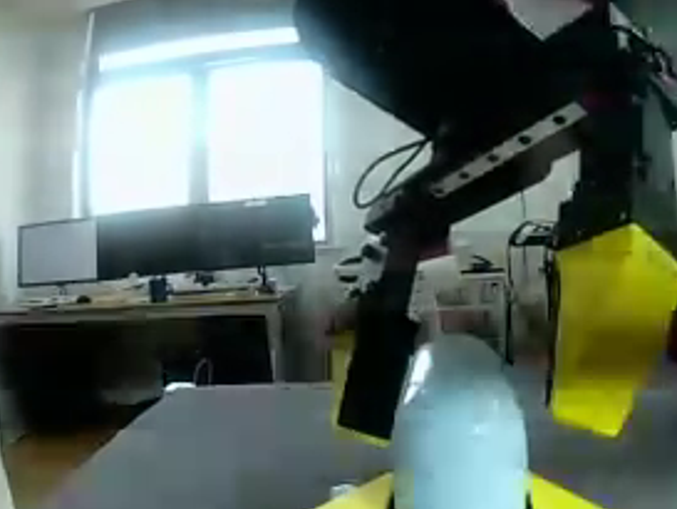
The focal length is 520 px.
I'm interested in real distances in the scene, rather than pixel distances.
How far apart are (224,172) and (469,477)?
292.6 centimetres

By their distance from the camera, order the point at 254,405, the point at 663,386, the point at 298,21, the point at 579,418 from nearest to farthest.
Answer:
the point at 579,418, the point at 298,21, the point at 663,386, the point at 254,405

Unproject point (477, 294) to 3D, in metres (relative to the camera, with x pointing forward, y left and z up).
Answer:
(2.413, -0.657, -0.188)

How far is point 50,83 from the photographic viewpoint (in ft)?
9.255

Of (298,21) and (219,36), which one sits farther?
(219,36)

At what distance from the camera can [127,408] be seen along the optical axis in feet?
8.928

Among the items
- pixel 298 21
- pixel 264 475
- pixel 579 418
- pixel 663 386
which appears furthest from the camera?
pixel 663 386

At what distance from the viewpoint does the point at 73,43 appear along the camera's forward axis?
2835mm

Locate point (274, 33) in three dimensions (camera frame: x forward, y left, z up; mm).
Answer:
(2804, 416, 1253)

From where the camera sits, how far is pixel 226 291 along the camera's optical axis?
7.439 ft

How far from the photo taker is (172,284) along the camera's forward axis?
242.6cm

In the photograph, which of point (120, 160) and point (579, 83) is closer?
point (579, 83)

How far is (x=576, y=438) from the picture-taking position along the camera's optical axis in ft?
1.321

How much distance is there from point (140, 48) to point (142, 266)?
136.2cm

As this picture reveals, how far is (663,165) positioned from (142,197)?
10.133 feet

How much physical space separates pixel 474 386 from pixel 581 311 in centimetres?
2.5

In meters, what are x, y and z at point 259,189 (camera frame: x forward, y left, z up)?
(2.876, 0.448, 0.356)

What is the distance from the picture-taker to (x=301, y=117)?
9.410 feet

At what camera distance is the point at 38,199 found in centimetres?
280.3

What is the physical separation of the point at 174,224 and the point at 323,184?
32.59 inches

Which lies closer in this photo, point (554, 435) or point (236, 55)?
point (554, 435)

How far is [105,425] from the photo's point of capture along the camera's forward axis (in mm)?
2577

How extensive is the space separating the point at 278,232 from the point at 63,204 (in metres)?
1.444
